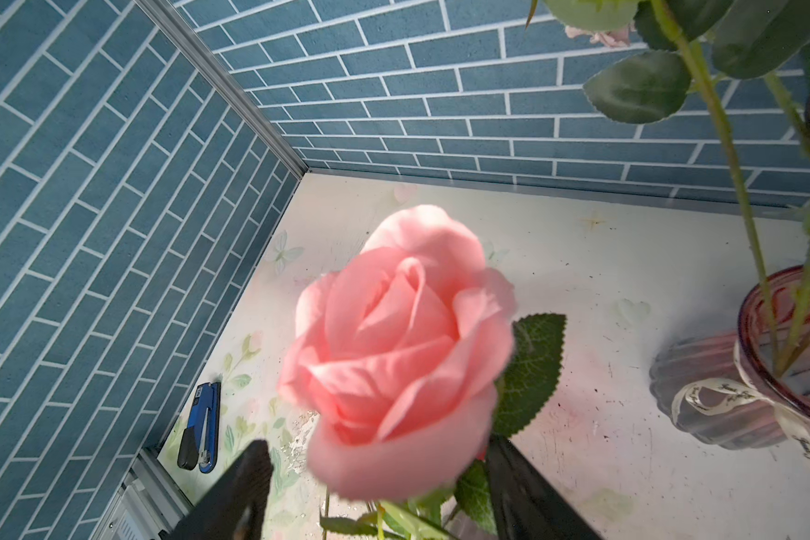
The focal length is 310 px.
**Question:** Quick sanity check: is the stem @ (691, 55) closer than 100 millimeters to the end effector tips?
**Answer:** No

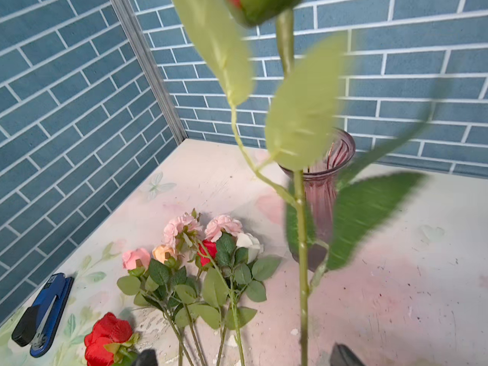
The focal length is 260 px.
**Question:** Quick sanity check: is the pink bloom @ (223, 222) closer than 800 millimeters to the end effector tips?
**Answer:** Yes

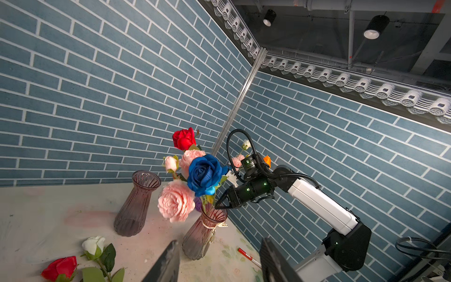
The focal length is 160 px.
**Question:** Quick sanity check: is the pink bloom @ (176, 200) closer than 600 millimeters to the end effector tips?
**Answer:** Yes

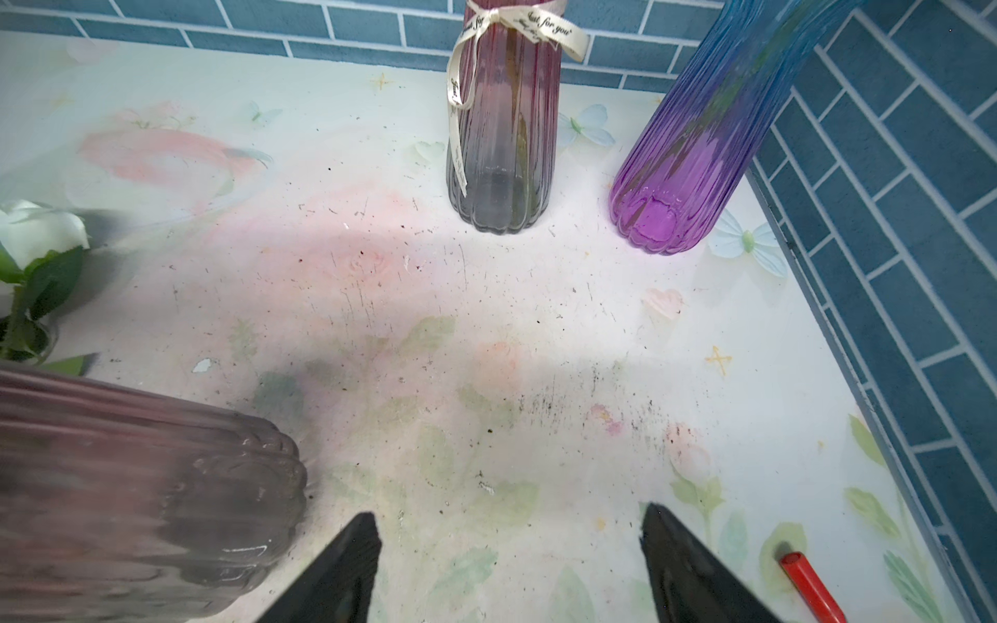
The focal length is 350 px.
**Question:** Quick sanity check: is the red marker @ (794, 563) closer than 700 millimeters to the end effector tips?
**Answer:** Yes

